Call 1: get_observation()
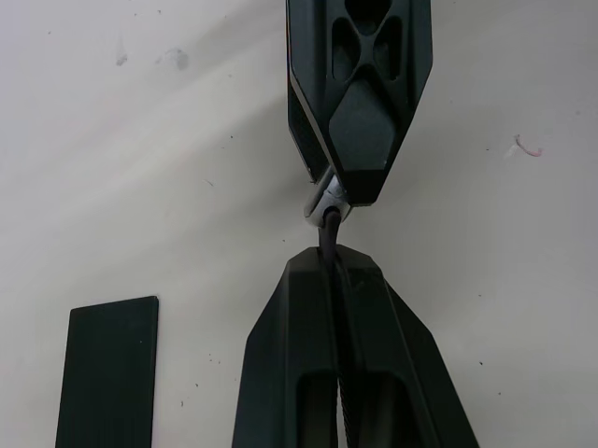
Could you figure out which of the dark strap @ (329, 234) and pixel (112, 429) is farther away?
Pixel (112, 429).
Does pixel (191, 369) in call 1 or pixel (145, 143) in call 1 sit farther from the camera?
Pixel (145, 143) in call 1.
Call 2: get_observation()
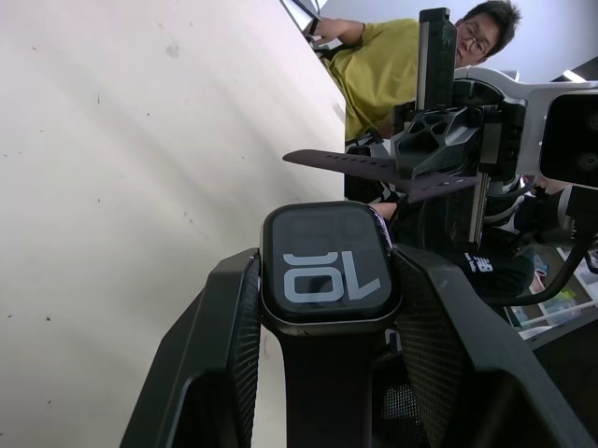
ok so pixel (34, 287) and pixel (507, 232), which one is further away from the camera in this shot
Pixel (507, 232).
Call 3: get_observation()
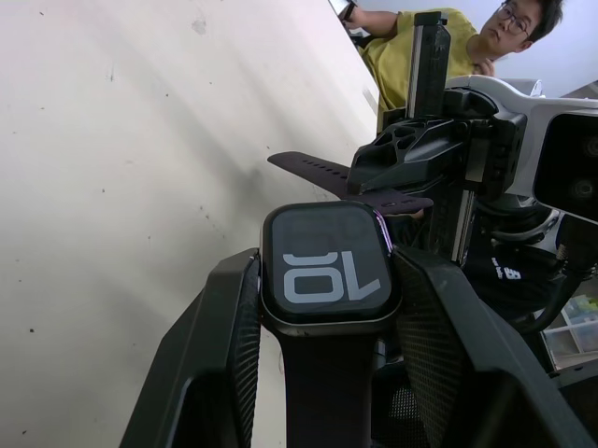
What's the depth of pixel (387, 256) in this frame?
9.3 cm.
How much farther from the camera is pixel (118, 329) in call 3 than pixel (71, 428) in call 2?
2.9 cm.
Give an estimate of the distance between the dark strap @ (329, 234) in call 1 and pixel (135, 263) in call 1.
13.8 cm.
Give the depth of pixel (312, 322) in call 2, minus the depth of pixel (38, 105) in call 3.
-4.4 cm.
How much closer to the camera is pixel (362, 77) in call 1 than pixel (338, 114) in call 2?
47.2 cm.
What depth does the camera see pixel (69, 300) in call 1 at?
20.0 cm.
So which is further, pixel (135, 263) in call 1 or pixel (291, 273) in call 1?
Pixel (135, 263) in call 1.
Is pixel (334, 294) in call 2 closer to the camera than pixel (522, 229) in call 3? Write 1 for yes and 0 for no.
1
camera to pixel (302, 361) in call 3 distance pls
8.9 cm.
